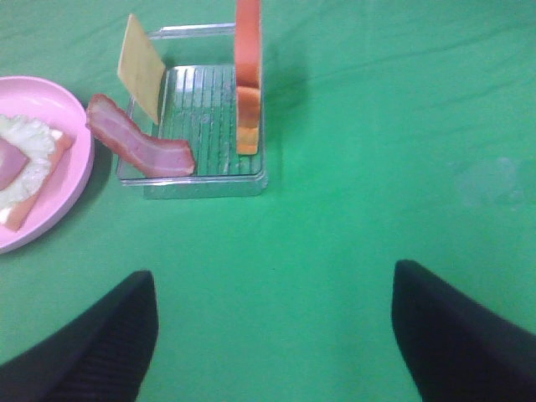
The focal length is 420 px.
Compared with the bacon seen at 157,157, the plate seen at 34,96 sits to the left in the photo.
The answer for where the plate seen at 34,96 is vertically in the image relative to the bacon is up.
